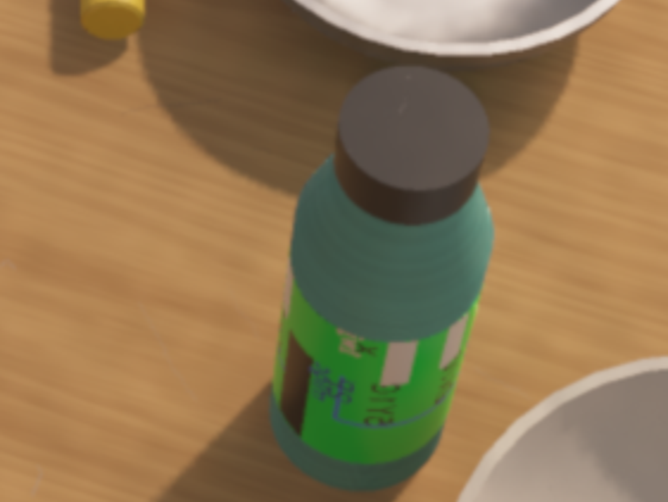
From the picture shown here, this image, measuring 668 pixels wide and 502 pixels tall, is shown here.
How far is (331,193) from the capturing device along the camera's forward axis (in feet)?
1.508

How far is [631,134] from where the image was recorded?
0.600 metres

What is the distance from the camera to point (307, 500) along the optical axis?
21.06 inches

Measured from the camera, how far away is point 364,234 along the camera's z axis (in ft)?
1.494

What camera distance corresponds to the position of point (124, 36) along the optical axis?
23.61 inches
